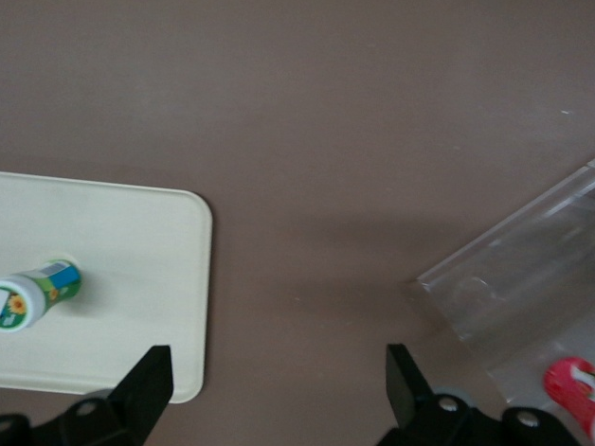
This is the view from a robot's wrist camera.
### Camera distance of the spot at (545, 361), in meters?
0.445 meters

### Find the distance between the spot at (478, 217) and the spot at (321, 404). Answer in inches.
11.9 inches

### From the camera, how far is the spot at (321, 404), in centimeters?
46.4 centimeters

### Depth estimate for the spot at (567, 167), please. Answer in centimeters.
40.5 centimeters

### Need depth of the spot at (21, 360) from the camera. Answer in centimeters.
46.0 centimeters

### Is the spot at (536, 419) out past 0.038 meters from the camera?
yes

